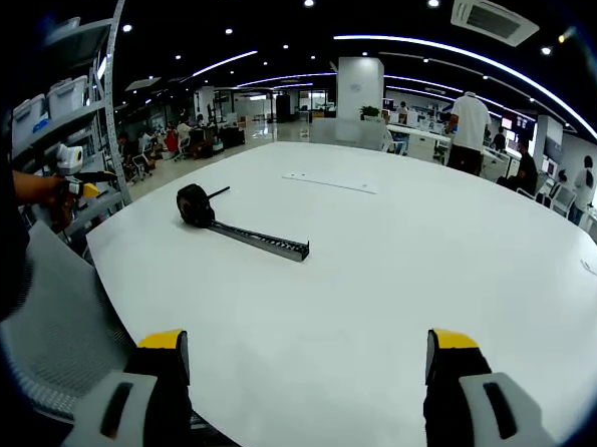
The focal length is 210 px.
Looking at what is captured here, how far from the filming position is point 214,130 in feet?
14.837

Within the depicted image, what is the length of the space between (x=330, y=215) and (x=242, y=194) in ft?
0.851

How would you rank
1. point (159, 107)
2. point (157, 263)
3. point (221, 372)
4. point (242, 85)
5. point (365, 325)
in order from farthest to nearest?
point (242, 85) > point (159, 107) > point (157, 263) > point (365, 325) > point (221, 372)

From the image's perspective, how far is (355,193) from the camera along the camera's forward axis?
0.546 metres

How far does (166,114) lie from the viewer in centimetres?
503.3

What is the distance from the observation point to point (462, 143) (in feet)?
6.359

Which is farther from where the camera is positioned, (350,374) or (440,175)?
(440,175)

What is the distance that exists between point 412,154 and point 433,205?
2.649 metres

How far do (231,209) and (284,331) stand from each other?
0.339 meters

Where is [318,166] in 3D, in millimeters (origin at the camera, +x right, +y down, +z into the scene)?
(72, -209, 760)

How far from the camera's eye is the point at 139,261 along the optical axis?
332 mm

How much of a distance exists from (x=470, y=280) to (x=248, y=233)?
0.406 meters

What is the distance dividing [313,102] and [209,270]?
650.5 centimetres

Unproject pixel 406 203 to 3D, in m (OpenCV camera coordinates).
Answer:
(0.278, -0.053, 0.496)

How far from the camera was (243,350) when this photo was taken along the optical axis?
200 millimetres

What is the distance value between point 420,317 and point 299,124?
6265 mm

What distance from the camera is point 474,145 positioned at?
70.91 inches

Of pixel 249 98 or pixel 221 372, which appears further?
pixel 249 98

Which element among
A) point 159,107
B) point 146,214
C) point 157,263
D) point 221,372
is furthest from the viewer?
point 159,107

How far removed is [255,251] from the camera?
0.353m

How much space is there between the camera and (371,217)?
17.17 inches

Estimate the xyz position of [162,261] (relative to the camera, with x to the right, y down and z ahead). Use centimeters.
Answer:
(-25.6, 6.6, 33.3)

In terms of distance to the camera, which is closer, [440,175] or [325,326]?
[325,326]
